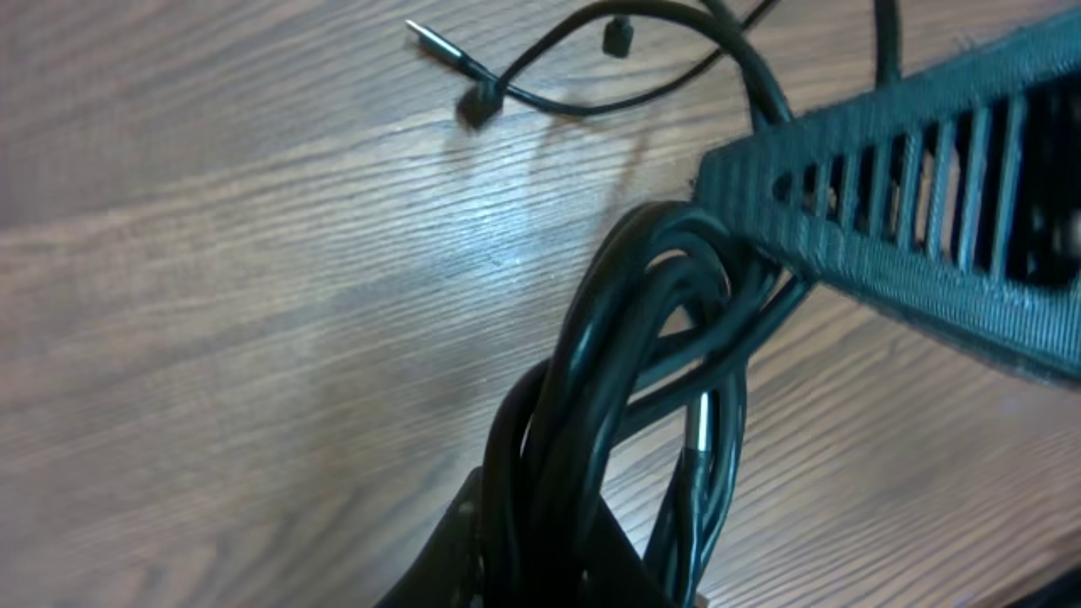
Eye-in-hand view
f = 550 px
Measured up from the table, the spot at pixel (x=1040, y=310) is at 0.21 meters.
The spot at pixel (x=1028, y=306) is 0.20 meters above the table.
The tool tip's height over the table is 0.18 meters.
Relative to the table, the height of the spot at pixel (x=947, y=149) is 0.19 meters.
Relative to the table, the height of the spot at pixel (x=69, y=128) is 0.00 meters.
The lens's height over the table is 0.28 meters.
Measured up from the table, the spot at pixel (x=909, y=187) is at 0.19 meters.
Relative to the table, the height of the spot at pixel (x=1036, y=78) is 0.20 meters.
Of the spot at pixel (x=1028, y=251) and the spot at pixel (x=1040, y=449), the spot at pixel (x=1028, y=251) is higher.
